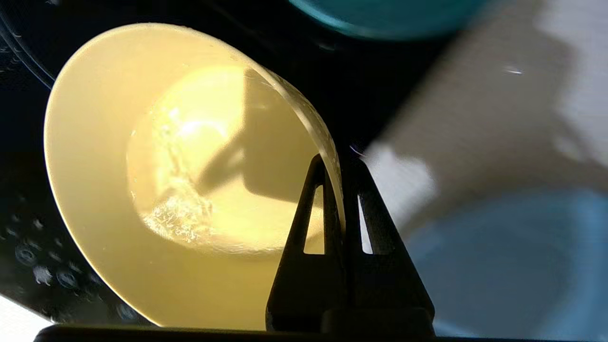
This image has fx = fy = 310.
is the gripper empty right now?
No, it's gripping something.
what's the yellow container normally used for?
Holding food or drink.
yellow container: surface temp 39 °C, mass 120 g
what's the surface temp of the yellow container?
The yellow container's surface temp is 39 °C.
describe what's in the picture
A black gripper holds the rim of a pale yellow cup or bowl over a dark surface, with a teal item and a blurry blue item nearby.
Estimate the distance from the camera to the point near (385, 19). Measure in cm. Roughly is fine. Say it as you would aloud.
Fifteen centimetres
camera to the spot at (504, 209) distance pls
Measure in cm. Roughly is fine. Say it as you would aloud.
Eighteen centimetres
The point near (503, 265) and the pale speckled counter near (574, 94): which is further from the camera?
The point near (503, 265)
